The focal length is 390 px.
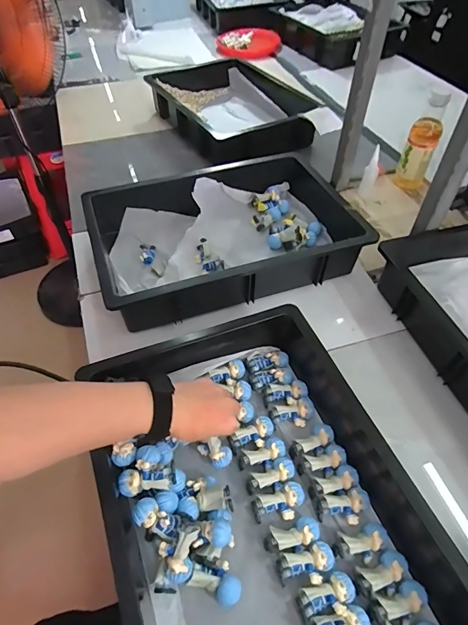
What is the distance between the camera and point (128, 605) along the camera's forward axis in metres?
0.37

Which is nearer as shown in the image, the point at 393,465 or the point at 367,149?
the point at 393,465

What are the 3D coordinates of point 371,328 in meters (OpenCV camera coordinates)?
(0.227, 0.027, 0.651)

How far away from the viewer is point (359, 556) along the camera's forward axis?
42.1cm

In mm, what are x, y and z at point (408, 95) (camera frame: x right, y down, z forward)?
(598, -738, 1398)

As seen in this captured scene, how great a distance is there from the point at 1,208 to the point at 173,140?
126.3cm

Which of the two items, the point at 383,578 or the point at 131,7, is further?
the point at 131,7

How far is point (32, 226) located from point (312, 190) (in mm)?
1320

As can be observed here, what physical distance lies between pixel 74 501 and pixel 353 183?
1.11m

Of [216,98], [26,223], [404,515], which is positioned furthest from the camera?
[26,223]

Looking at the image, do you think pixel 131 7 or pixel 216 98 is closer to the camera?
pixel 216 98

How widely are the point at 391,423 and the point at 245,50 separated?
148.9 cm

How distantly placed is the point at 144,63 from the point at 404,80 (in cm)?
90.3

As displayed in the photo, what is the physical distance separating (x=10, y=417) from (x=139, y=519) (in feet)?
0.62

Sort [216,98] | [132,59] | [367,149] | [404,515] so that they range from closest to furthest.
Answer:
[404,515] → [367,149] → [216,98] → [132,59]

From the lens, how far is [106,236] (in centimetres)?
78.5

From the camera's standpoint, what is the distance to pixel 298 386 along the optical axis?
53.8 centimetres

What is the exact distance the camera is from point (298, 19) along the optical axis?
1.53m

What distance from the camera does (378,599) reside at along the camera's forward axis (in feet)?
1.27

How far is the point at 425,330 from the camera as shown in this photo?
2.047 feet

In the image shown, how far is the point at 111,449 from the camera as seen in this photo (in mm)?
432

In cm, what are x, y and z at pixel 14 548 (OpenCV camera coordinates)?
(-58.5, 63.0, 98.1)

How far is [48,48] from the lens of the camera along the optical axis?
1.54 meters
